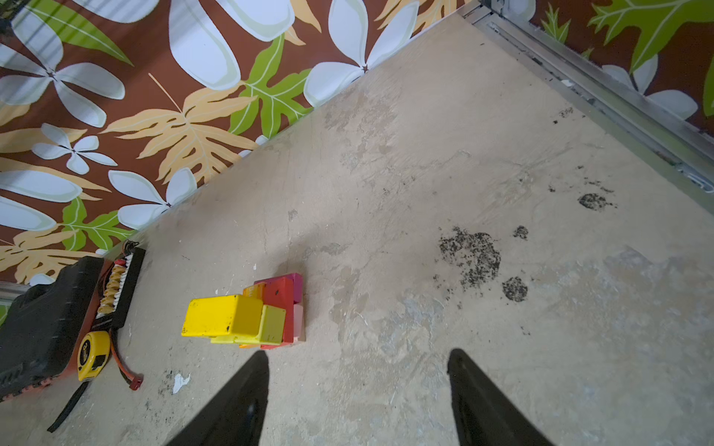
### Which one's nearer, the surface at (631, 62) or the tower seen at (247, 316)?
The tower seen at (247, 316) is closest.

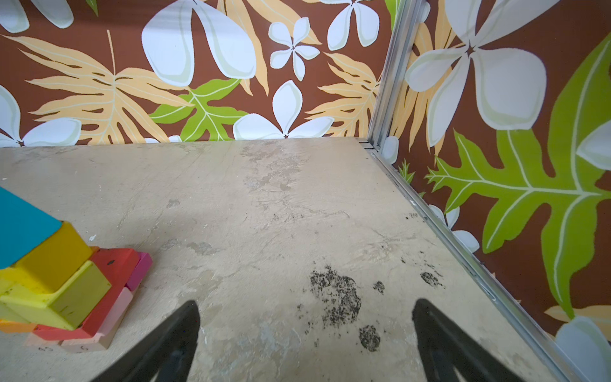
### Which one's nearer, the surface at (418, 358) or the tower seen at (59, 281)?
The tower seen at (59, 281) is closest.

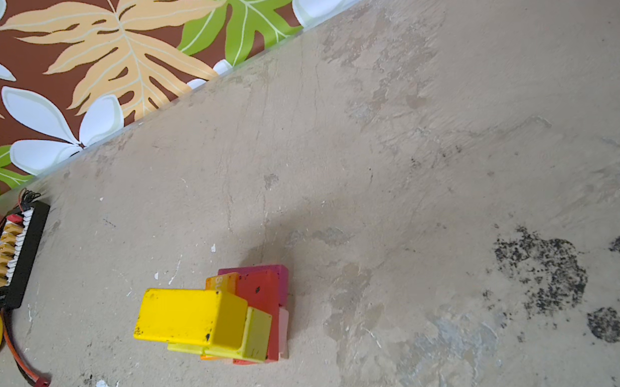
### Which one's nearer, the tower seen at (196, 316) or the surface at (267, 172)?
The tower seen at (196, 316) is closest.

